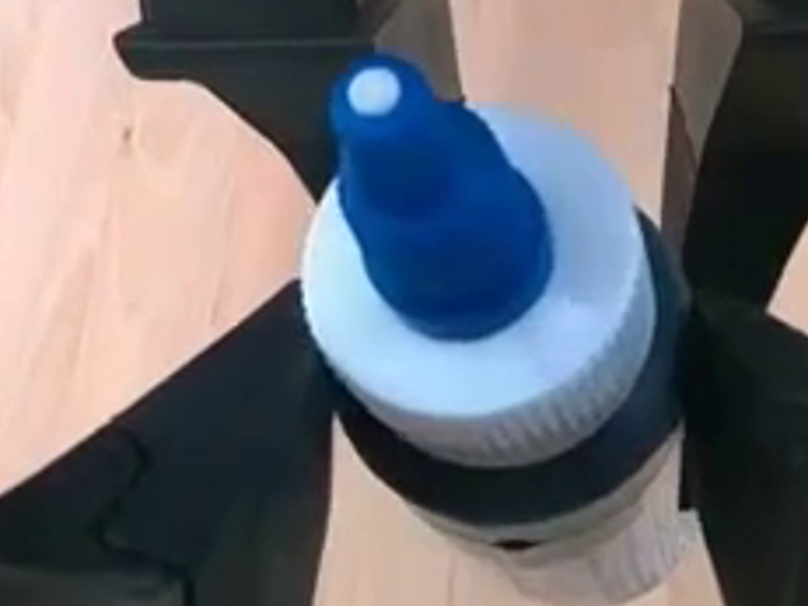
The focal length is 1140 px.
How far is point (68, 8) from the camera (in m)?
0.45
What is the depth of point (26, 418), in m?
0.37
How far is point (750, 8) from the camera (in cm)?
11.7
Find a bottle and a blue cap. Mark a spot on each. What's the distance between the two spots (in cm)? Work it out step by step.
Bottle: pixel (494, 299), depth ≈ 8.4 cm
Blue cap: pixel (442, 204), depth ≈ 7.9 cm
Difference in the image plane ≈ 0.8 cm
Depth difference = 8.4 - 7.9 = 0.5 cm
Distance = √(difference in the image plane² + depth difference²) = √(0.8² + 0.5²) = 0.9 cm
